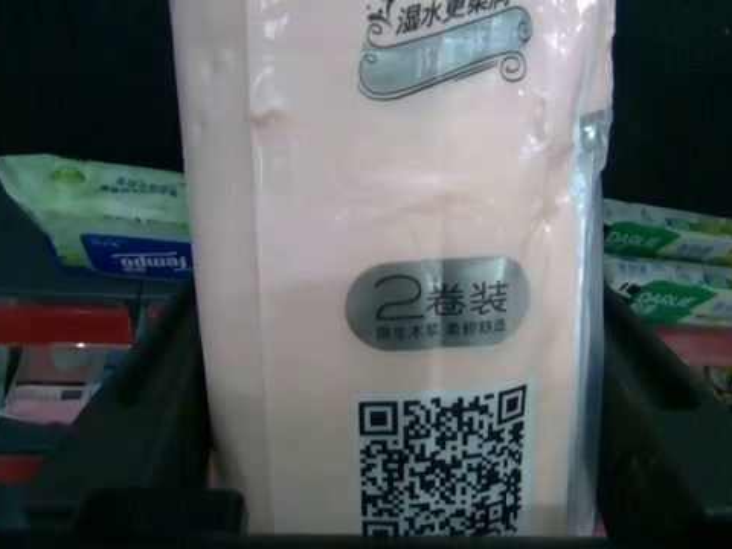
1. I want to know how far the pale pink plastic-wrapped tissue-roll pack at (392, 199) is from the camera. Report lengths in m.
0.072 m
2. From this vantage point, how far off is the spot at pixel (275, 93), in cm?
7.0 cm
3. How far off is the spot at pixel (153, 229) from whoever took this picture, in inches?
13.5 in
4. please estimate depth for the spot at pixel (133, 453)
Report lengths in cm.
6.9 cm
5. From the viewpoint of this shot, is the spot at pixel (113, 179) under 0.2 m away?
no
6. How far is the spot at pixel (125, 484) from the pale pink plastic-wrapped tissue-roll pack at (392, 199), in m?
0.053 m
